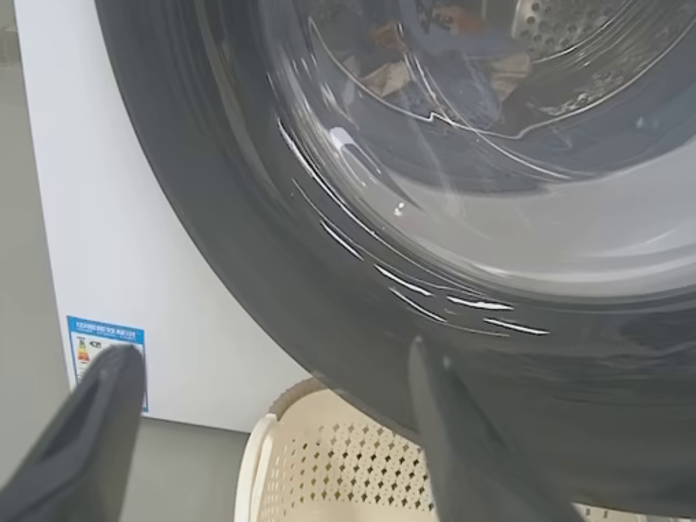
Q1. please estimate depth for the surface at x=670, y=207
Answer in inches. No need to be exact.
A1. 18 in

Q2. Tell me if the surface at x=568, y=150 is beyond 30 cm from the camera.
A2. Yes

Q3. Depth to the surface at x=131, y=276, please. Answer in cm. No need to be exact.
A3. 50 cm

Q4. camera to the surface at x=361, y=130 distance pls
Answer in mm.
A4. 427 mm

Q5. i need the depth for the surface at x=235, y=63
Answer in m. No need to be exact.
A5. 0.38 m

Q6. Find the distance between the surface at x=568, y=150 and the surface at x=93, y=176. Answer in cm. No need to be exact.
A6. 32 cm

